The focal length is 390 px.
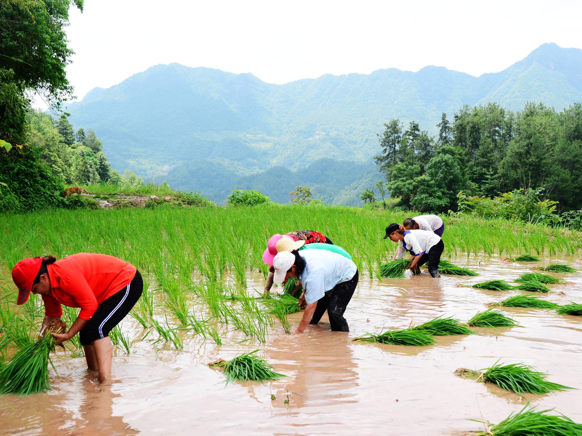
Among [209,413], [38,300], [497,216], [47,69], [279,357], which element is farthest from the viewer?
[497,216]

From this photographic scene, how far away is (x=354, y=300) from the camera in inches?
189

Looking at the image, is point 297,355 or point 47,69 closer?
point 297,355

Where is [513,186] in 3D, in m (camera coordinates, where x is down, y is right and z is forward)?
(-3.13, 22.10, 38.96)

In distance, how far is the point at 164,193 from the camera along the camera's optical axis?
1670cm

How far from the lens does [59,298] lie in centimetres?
266

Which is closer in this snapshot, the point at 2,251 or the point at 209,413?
the point at 209,413

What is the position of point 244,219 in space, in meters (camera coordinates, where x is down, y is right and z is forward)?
(0.04, -1.22, 10.31)

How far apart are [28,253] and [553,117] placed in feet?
186

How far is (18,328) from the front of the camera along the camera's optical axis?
3.12 meters

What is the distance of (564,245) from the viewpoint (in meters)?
8.63

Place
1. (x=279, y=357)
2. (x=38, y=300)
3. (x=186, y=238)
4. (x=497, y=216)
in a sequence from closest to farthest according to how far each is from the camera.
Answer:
(x=279, y=357) < (x=38, y=300) < (x=186, y=238) < (x=497, y=216)

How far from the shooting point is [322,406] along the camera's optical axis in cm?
234

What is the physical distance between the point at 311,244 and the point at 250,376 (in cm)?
159

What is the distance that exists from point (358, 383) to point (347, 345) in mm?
718

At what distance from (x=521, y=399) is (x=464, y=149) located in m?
47.1

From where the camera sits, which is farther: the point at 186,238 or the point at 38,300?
the point at 186,238

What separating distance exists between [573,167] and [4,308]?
43.4 metres

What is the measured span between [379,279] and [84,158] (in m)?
44.7

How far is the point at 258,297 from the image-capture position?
15.7 ft

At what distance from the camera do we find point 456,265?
23.3 ft

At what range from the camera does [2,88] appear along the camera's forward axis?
11.0 metres

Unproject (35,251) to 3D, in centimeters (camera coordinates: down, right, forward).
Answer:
(49, -372, 576)
